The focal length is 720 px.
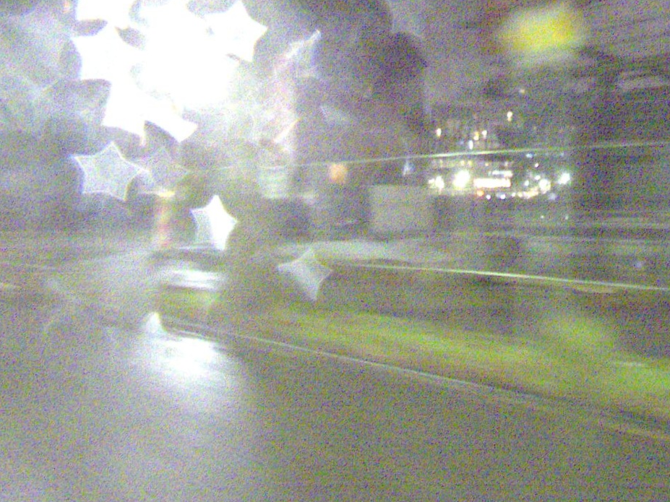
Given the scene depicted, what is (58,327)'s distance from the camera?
34.9 meters

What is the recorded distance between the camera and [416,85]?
41.6 meters

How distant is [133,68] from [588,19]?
52411 mm

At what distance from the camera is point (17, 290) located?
13.5 m

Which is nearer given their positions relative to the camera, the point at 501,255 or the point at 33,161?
the point at 501,255

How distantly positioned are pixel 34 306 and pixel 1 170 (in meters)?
25.4

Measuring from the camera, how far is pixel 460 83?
2105 centimetres

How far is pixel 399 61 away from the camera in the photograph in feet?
134

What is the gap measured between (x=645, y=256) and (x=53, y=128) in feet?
88.1

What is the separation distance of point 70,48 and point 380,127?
15.6 metres

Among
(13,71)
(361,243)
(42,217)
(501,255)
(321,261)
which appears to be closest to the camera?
(321,261)

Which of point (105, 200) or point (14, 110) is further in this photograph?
point (105, 200)

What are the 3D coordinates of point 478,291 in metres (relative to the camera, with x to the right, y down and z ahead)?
(2.09, 0.58, 10.30)

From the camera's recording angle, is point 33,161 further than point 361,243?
Yes

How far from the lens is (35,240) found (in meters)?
31.9

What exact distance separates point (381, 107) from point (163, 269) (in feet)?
86.2

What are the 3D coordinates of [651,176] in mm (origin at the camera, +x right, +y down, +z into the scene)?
(8506, -1896, 18297)

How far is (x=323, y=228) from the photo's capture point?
13.3 metres

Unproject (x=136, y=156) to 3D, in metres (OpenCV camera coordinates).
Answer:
(-12.62, -6.09, 49.50)

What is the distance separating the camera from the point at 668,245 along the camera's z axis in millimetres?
17788

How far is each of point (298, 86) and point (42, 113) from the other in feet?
37.8

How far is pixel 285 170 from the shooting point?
120 ft

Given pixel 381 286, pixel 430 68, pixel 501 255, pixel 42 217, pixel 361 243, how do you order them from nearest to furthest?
pixel 381 286 < pixel 501 255 < pixel 361 243 < pixel 42 217 < pixel 430 68
